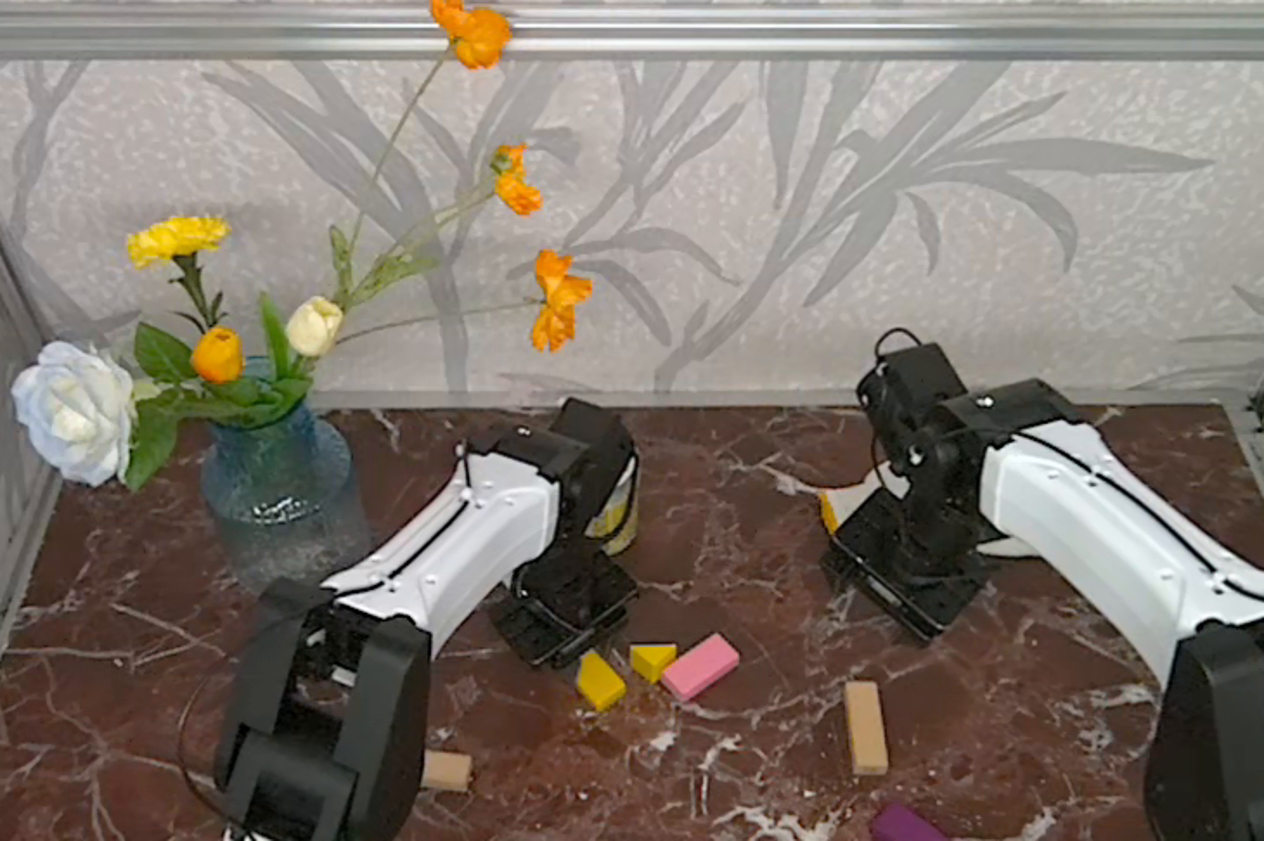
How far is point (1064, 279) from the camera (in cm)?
117.8
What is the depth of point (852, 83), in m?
1.028
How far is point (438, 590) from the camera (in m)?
0.681
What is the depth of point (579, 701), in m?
1.027
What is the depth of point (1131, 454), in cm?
120.0
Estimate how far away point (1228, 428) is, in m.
1.224
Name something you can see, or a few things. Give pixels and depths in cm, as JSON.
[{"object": "pink rectangular block", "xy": [700, 668], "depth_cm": 103.4}, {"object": "purple block", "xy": [922, 838], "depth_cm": 94.8}, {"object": "blue glass vase", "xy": [293, 471], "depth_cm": 101.2}, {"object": "artificial flower bouquet", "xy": [85, 412], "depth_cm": 76.0}]
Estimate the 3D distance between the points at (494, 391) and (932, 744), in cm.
54.8
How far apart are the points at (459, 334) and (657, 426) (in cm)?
20.9
